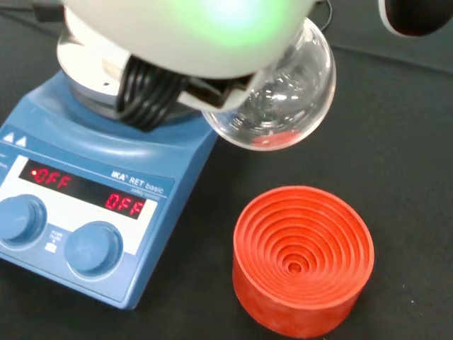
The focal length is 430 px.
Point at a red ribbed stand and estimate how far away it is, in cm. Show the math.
Position in the image: (304, 258)
Opposite edges: (261, 323), (334, 195)
Apparent span = √((334 - 261)² + (323 - 195)²) = 147 px
Real span ≈ 10.6 cm
Depth = focal length · real span / apparent span = 430 · 10.6 / 147 = 31.0 cm
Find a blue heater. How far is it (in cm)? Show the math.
Position in the image: (93, 213)
Opposite edges: (46, 277), (113, 122)
Apparent span = √((113 - 46)² + (277 - 122)²) = 169 px
Real span ≈ 12.7 cm
Depth = focal length · real span / apparent span = 430 · 12.7 / 169 = 32.3 cm
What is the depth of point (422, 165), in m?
0.40
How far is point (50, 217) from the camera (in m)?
0.32
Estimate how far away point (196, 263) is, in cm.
33.9
